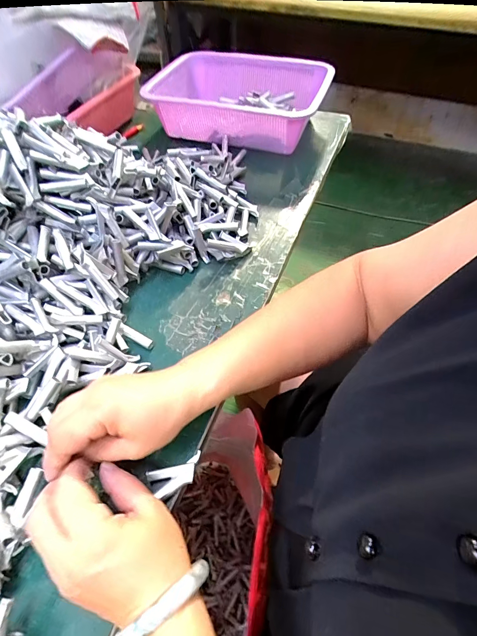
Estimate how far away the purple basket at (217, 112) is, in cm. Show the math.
Endpoints: (144, 84), (318, 110)
True size ≈ 32.1 cm
Apparent size = √((318 - 144)² + (110 - 84)²) = 176 px
Focal length ≈ 340 px
Distance = focal length × true size / apparent size = 340 × 32.1 / 176 = 62.0 cm
